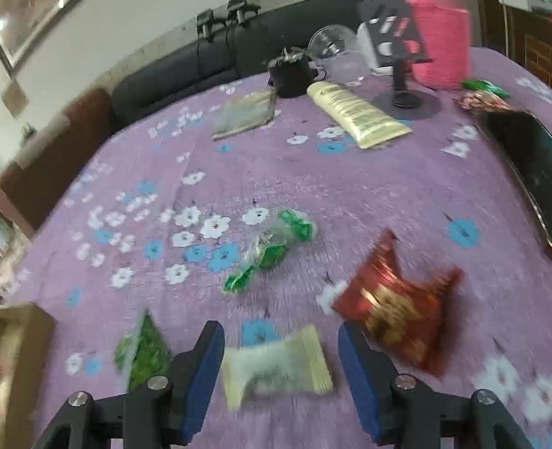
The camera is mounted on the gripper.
distance from camera to the pale cream packet near (276,375) - 0.118 meters
camera-to-cream tube near (357,115) distance - 0.244 meters
the flat pouch near (244,115) depth from viewpoint - 0.355 meters
camera depth of the pink-sleeved bottle near (440,34) - 0.207 meters
the black cup near (290,76) to the flat pouch near (244,115) straight line - 0.082 meters
point-to-point distance the point at (278,280)–the green wrapped candy near (270,250) - 0.019 meters
distance from camera to the black cup near (290,76) - 0.344 meters
